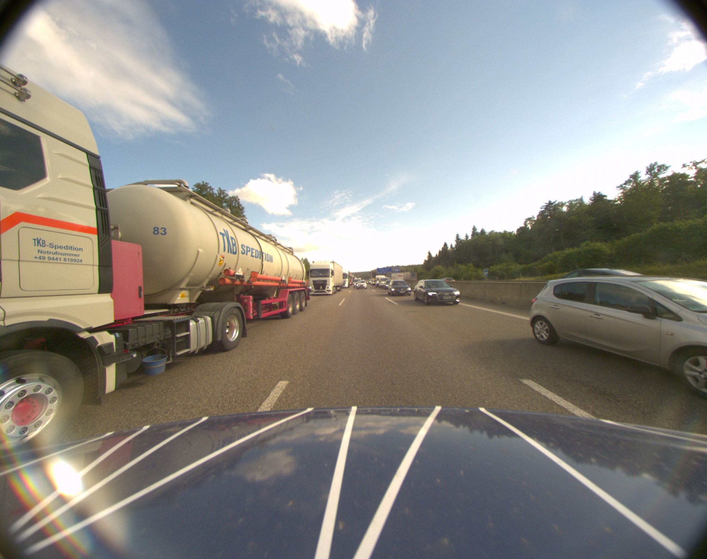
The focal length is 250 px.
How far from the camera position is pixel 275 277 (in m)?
9.60

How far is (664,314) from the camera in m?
4.03

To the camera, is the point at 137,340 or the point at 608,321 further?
the point at 608,321

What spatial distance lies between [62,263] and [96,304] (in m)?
0.55

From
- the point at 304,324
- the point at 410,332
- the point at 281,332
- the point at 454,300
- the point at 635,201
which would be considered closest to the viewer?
the point at 410,332

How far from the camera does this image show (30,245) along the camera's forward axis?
2.26m

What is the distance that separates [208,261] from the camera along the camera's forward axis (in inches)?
207

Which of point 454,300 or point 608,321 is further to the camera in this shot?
point 454,300

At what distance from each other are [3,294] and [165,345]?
2.16 m

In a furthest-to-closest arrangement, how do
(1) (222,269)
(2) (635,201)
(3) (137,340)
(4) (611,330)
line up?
(2) (635,201), (1) (222,269), (4) (611,330), (3) (137,340)

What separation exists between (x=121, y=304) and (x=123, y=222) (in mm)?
1477

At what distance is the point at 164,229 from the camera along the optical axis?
4.41 metres

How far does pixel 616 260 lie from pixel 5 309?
175ft

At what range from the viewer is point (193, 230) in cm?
486

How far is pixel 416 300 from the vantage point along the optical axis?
56.6ft

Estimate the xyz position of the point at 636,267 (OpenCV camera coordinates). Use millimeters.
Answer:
(35066, -1877, 30879)

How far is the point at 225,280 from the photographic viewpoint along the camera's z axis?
18.6 feet

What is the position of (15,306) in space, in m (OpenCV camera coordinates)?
(-2.93, 0.21, 2.14)

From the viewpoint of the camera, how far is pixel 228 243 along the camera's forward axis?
6084 millimetres

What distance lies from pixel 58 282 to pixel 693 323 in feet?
23.7

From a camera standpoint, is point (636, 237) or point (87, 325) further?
point (636, 237)

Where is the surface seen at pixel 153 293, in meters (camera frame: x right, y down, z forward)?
(-3.65, 0.20, 4.49)

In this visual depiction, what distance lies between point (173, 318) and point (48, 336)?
9.18 ft
